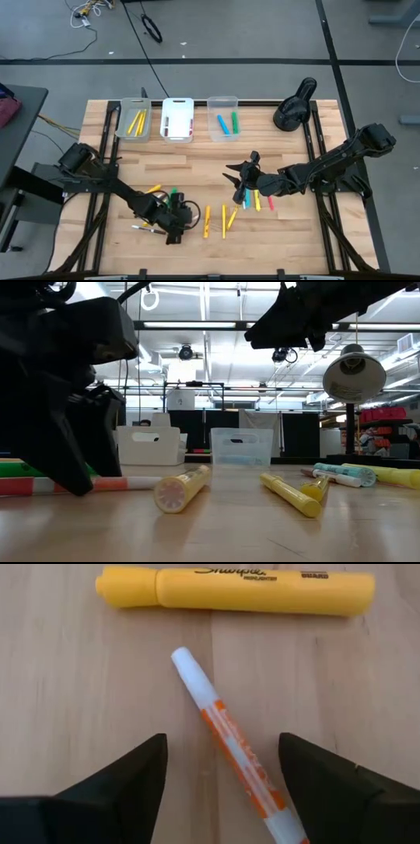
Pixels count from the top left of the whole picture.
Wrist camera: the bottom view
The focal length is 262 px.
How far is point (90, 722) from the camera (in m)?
0.11
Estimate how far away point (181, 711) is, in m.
0.11
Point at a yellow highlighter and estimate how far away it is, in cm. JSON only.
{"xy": [236, 590], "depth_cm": 10.8}
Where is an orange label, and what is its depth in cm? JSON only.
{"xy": [223, 728], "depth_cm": 10.4}
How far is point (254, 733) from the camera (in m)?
0.11
